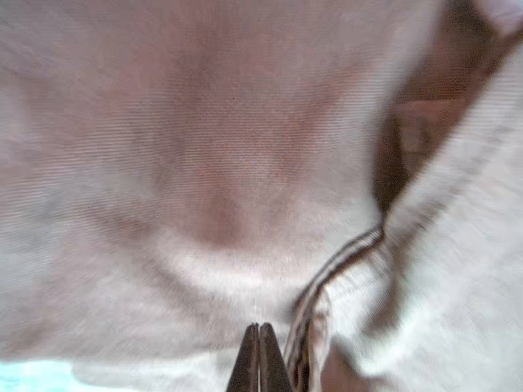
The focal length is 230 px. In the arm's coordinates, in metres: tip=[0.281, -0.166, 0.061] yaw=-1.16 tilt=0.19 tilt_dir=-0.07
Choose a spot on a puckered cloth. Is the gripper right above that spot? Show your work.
Puckered cloth: pixel (181, 142)
Spot straight below the gripper: (250, 268)
Offset right in the image ≈ -0.034 m
Offset up in the image ≈ 0.069 m
Image right, in the arm's axes = (cos(yaw), sin(yaw)) = (cos(-1.16), sin(-1.16)) = (0.399, -0.917)
Image up, in the arm's axes = (-sin(yaw), cos(yaw)) = (0.917, 0.399)
Move = offset right × image right + offset up × image up = -0.034 × (0.399, -0.917) + 0.069 × (0.917, 0.399) = (0.050, 0.059) m
Goal = tip + move = (0.281, -0.166) + (0.050, 0.059) = (0.331, -0.107) m
Distance to move = √(0.050² + 0.059²) = 0.077 m
Lined up (within 0.02 m)? 0.077 ≥ 0.02, so no
